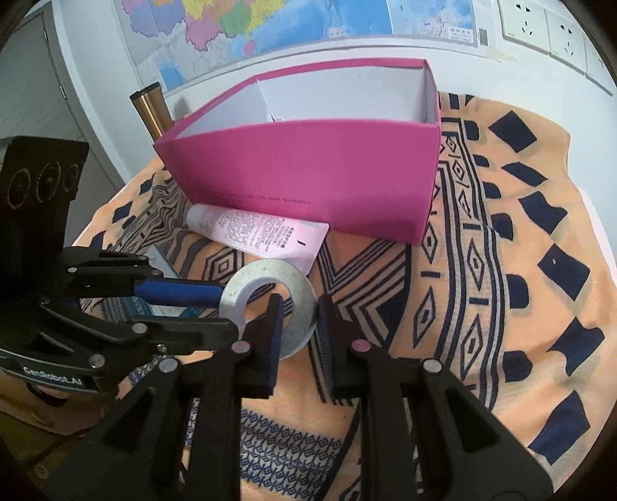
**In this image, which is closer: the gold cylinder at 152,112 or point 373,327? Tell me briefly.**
Point 373,327, it seems.

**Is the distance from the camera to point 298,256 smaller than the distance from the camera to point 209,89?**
yes

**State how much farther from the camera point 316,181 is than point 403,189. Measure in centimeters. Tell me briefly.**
3.0 cm farther.

